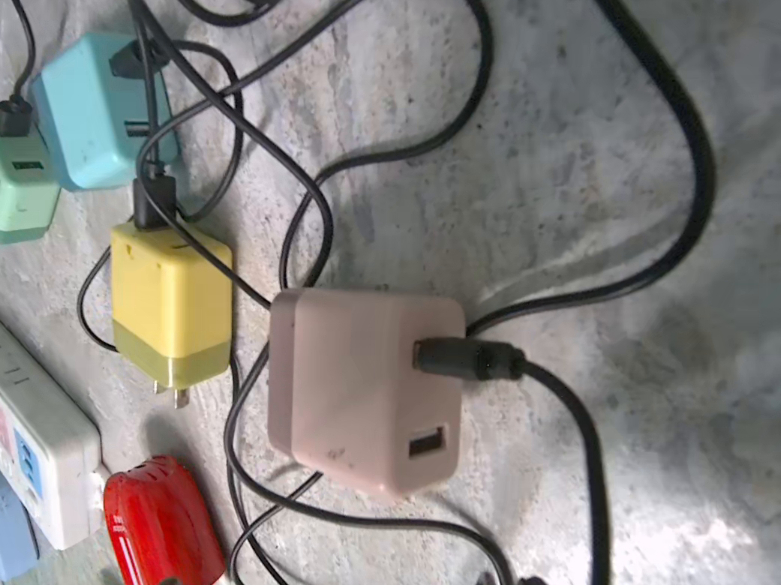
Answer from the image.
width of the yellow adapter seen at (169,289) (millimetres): 44
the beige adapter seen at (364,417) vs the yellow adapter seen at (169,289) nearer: beige adapter
